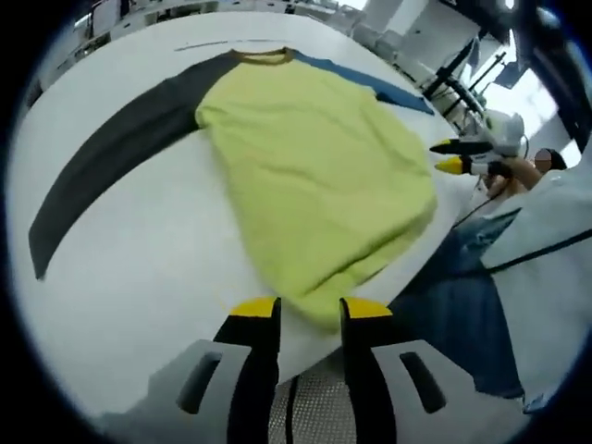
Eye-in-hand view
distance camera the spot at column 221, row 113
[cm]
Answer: approximately 19.0 cm
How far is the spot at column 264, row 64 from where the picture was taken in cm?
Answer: approximately 26.7 cm
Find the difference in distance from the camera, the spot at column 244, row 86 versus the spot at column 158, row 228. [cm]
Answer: approximately 9.5 cm
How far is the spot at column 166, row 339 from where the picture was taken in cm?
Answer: approximately 9.8 cm
